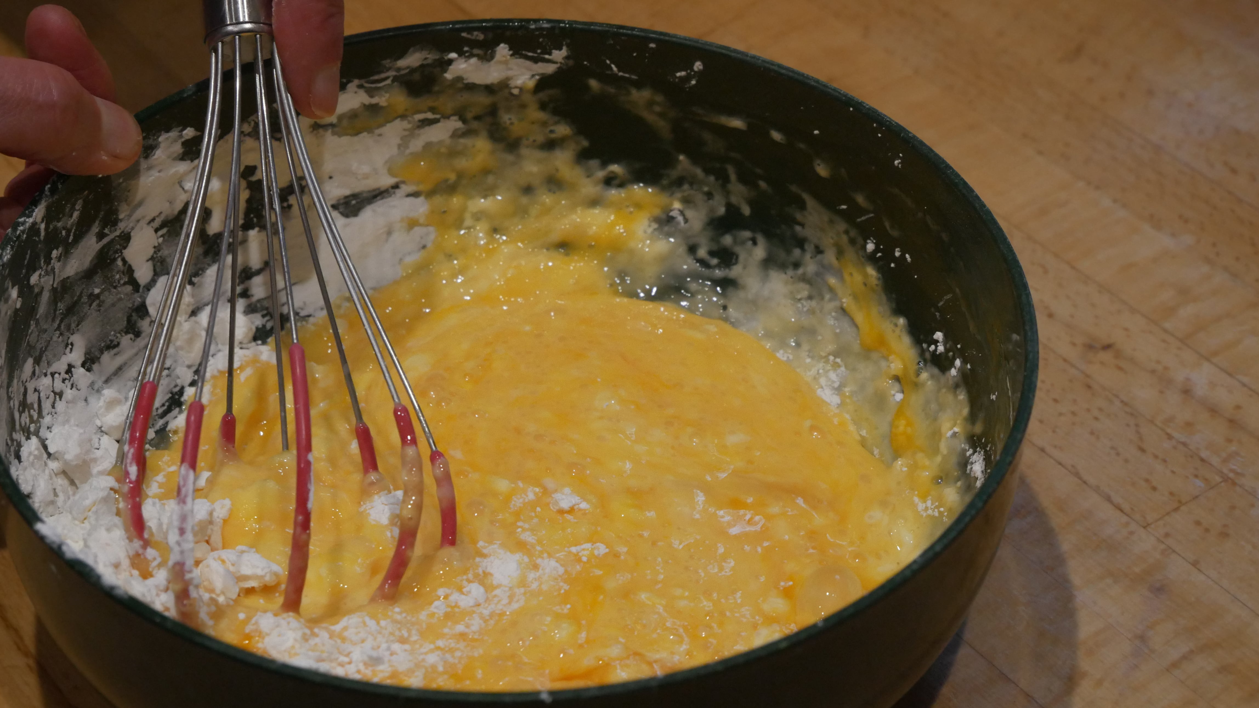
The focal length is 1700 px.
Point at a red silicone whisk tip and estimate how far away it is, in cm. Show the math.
Pixel: (445, 497)
Opposite edges: (438, 450), (452, 545)
Apparent size = sqrt((452 - 438)**2 + (545 - 450)**2) = 96 px
Physical size ~ 2.3 cm
Depth = focal length * physical size / apparent size = 1700 * 2.3 / 96 = 40.7 cm
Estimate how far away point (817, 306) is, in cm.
48.9
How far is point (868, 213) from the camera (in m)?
0.46
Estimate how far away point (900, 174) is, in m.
0.44
